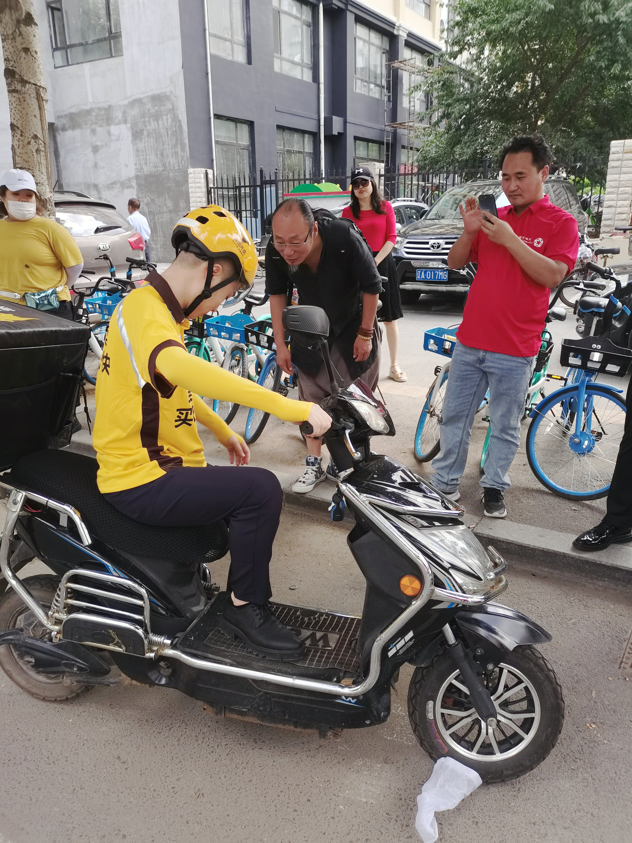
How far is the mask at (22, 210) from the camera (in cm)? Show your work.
Opposite edges: (6, 206), (36, 209)
Actual span ≈ 15.0 cm
Span in the image = sqrt((36 - 6)^2 + (209 - 206)^2) = 30 px
Focal length ≈ 630 px
Depth = focal length * actual span / span in the image = 630 * 15.0 / 30 = 315.0 cm
